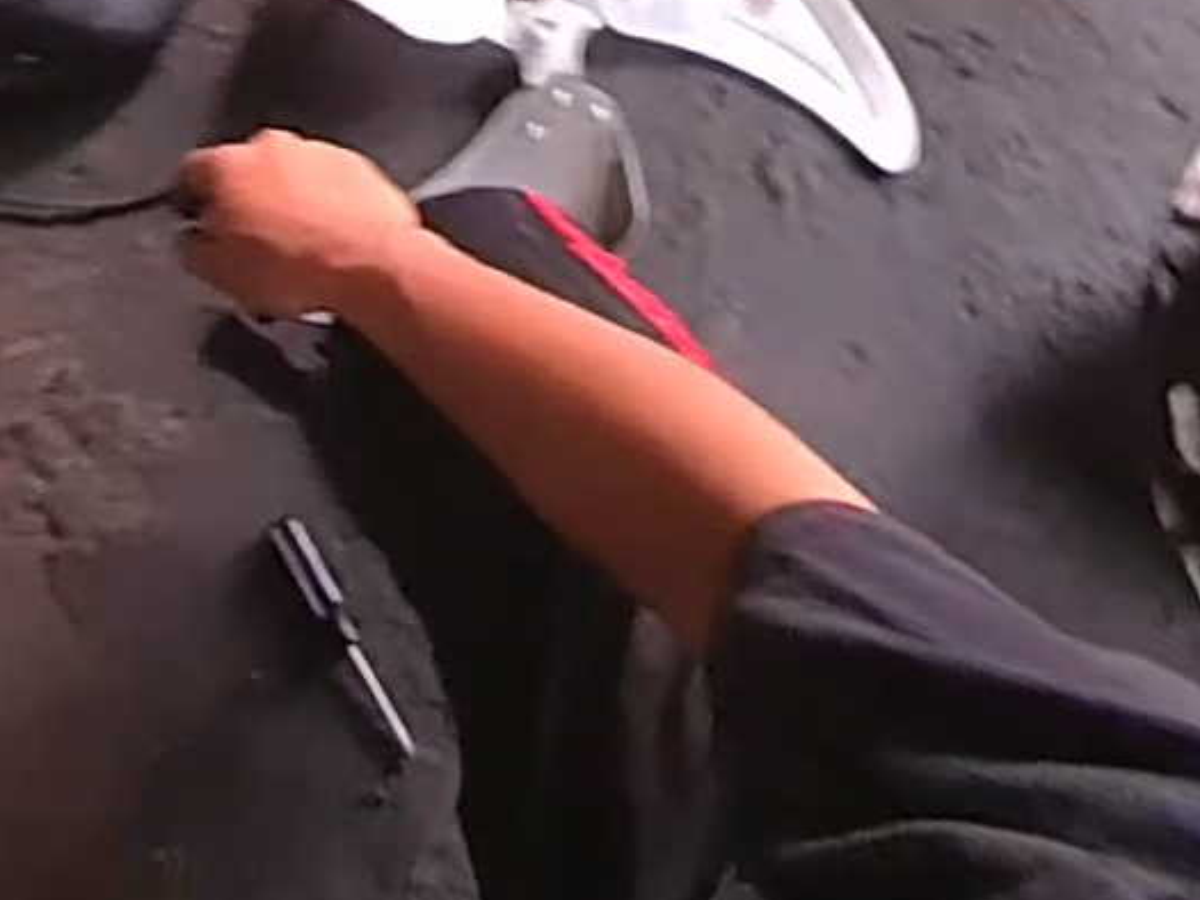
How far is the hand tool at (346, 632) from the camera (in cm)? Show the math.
Edges: (277, 518), (416, 755)
Real span across the view ≈ 15.4 cm
Apparent span = √((416 − 277)² + (755 − 518)²) = 275 px
Focal length ≈ 1490 px
Distance from the camera = focal length × real span ÷ apparent span = 1490 × 15.4 ÷ 275 = 83.4 cm
